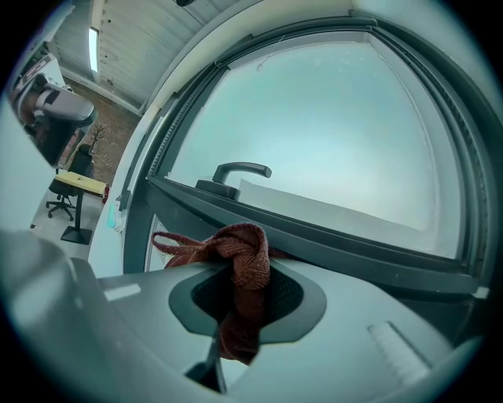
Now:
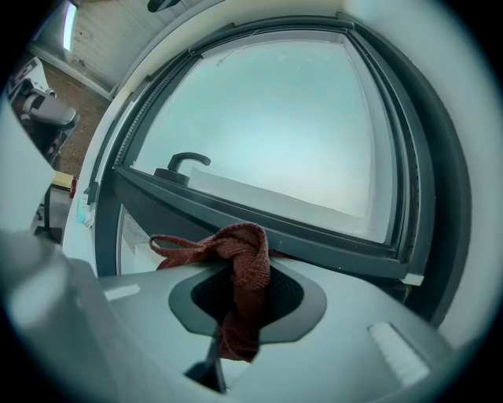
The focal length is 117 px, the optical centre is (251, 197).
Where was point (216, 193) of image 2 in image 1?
[272, 208]
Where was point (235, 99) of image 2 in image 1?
[278, 106]
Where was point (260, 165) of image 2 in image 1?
[323, 177]
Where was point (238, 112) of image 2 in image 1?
[285, 119]
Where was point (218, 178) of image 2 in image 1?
[273, 191]
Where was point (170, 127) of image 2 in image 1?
[207, 138]
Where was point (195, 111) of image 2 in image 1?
[233, 120]
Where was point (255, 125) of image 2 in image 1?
[309, 132]
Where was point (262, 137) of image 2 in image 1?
[319, 145]
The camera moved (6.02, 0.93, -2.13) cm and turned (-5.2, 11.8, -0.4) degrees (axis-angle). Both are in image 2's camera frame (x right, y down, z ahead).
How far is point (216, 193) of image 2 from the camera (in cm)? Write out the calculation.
In image 1: (272, 208)
Lens distortion: small
Without the rotation = (272, 208) rotated by (5.2, -11.8, 0.4) degrees = (248, 197)
Shift in x = 248 − 216 = 32 px
Pixels from centre = 248 − 251 = -3 px
Depth = (focal length × move right − pixels from centre × move ahead) / shift = (117 × 6.02 − (-3) × (-2.13)) / 32 = (704.34 − 6.39) / 32 = 697.95 / 32 = 21.8 cm
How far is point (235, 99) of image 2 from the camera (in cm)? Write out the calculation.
In image 1: (278, 106)
Lens distortion: too large to triangulate
Depth ≈ 25.3 cm
